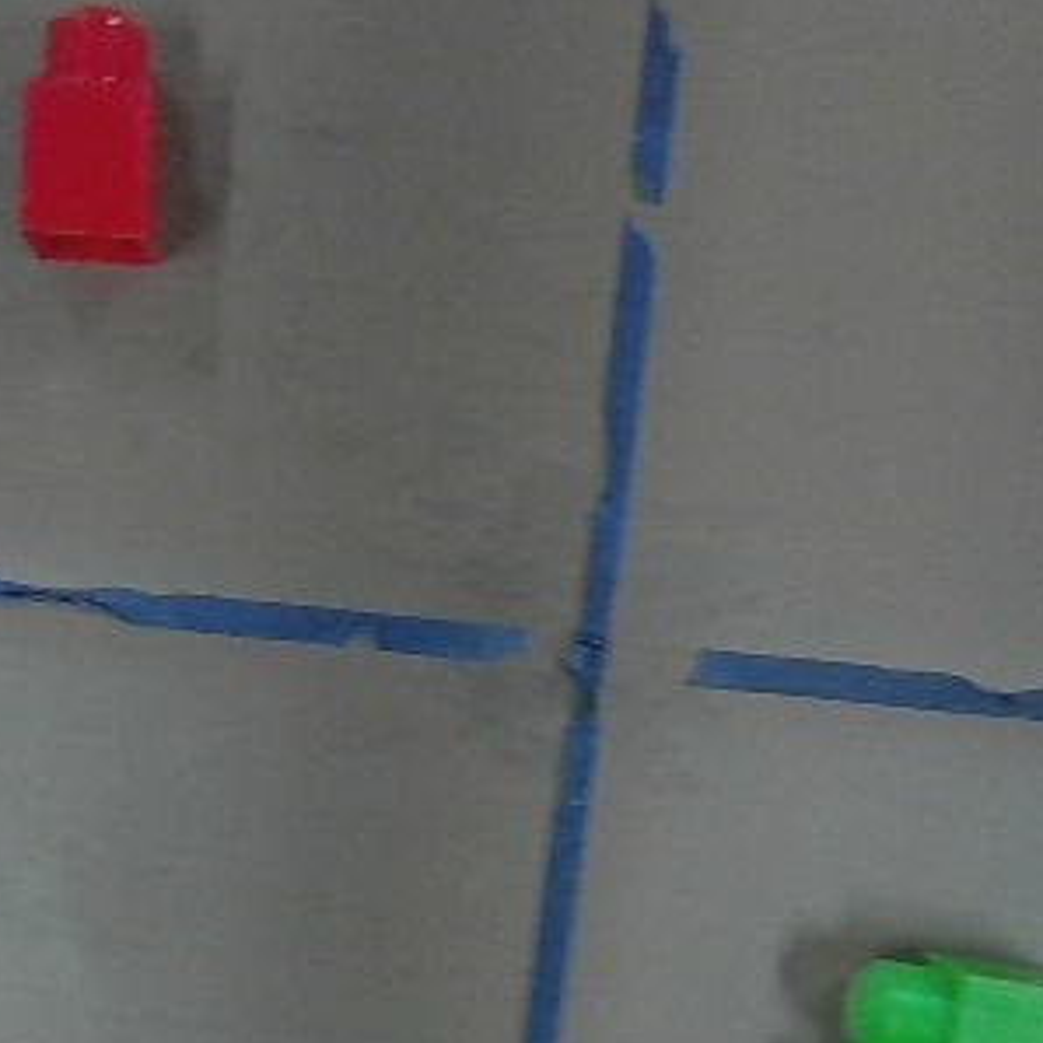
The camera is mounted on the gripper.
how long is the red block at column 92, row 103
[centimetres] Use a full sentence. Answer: The actual length of the red block at column 92, row 103 is close to 6.1 cm.
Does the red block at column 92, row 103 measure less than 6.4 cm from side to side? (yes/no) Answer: Yes
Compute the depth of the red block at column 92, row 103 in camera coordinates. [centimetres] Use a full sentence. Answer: The estimated depth of the red block at column 92, row 103 from the camera is 39.5 cm.
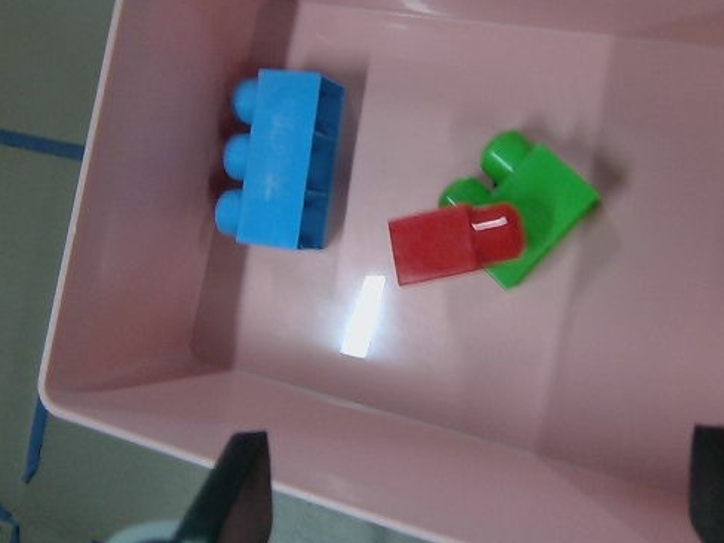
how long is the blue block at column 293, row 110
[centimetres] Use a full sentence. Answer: The actual length of the blue block at column 293, row 110 is close to 9.5 cm.
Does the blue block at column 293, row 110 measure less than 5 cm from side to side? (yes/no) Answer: No
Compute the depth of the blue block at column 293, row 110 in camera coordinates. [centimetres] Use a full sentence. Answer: The estimated depth of the blue block at column 293, row 110 from the camera is 37.4 cm.
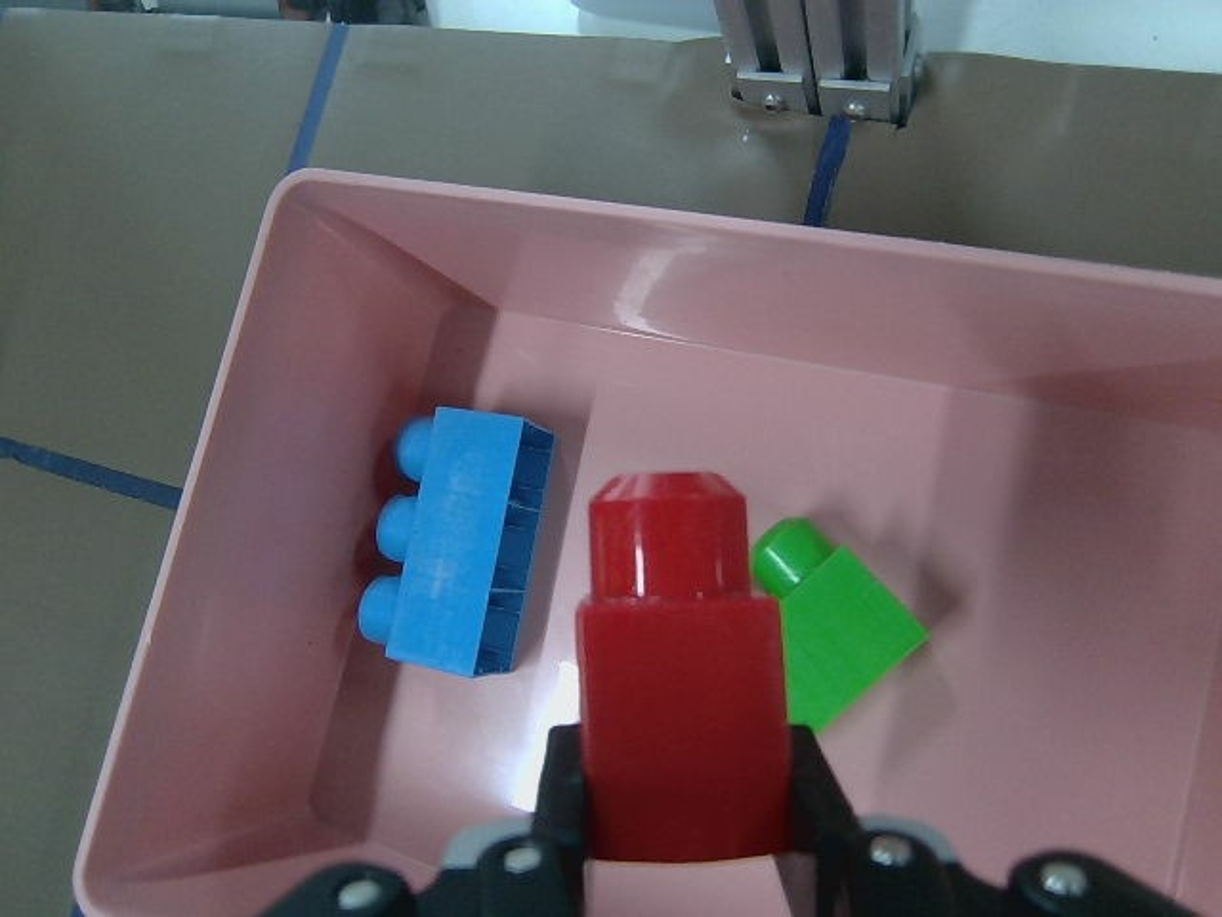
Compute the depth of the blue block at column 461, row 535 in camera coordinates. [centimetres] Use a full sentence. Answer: The estimated depth of the blue block at column 461, row 535 from the camera is 32.9 cm.
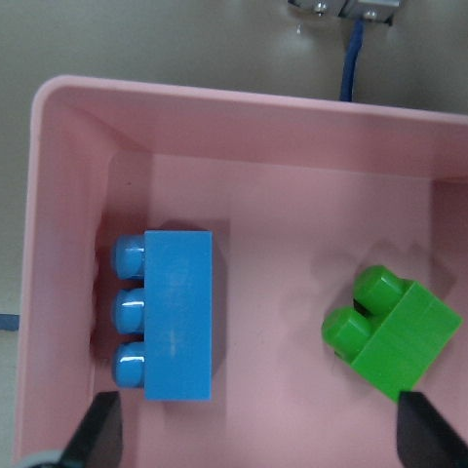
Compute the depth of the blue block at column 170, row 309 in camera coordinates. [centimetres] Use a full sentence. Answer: The estimated depth of the blue block at column 170, row 309 from the camera is 25.8 cm.
